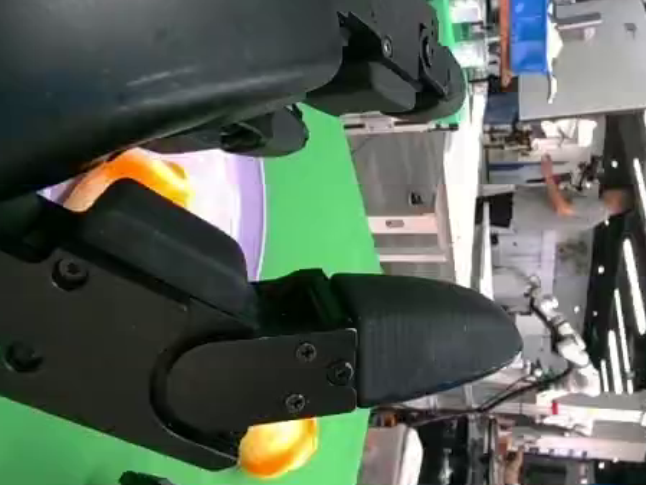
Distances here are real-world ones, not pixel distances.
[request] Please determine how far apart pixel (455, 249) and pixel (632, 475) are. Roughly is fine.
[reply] 458 centimetres
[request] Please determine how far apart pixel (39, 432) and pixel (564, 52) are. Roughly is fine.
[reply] 156 centimetres
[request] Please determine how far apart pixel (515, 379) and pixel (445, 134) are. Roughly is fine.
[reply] 193 centimetres
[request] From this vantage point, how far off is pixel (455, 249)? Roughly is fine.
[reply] 145 centimetres
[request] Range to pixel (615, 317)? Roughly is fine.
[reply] 506 centimetres
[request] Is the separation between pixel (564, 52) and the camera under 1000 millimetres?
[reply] no
